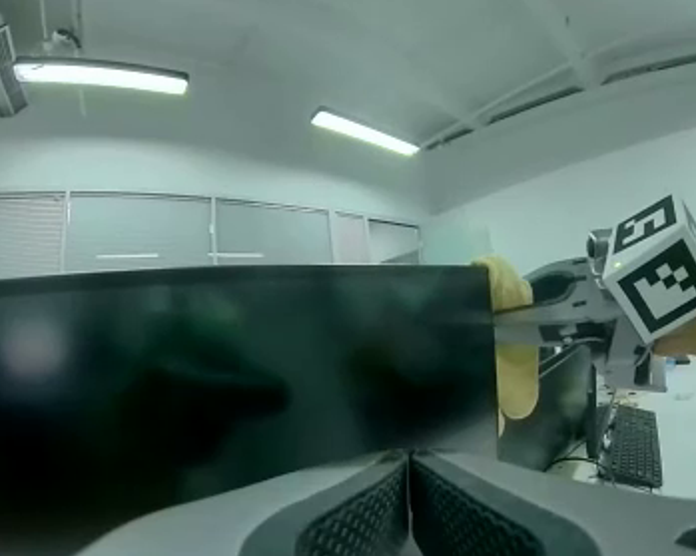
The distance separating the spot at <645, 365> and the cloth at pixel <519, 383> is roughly 12 cm.
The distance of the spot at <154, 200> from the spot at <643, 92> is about 474 cm.
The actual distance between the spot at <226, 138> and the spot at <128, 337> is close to 312 cm.
